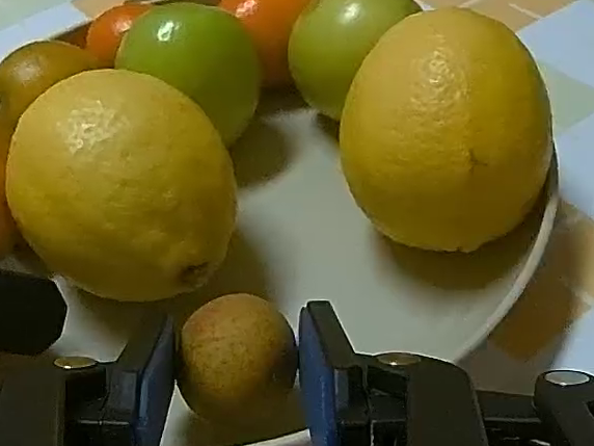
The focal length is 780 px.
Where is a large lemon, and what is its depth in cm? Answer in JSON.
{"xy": [118, 172], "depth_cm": 17.3}
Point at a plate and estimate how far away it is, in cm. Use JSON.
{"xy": [303, 242], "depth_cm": 21.5}
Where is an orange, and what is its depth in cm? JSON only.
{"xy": [269, 7], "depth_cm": 25.8}
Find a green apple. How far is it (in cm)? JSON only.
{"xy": [344, 22], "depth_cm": 22.6}
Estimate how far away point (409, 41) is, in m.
0.19
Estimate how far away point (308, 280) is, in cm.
20.4
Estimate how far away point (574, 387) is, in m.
0.09
